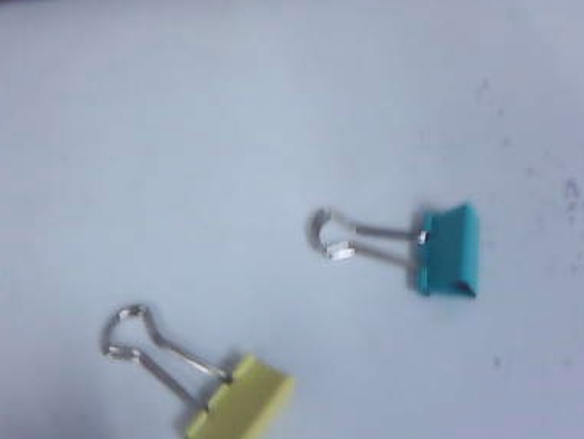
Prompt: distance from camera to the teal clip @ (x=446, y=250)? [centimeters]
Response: 20.0

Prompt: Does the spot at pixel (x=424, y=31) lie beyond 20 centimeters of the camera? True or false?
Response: true

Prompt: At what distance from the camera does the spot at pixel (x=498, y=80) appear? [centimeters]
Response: 24.6

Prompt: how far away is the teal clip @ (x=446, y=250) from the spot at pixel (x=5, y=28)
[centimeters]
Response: 14.9

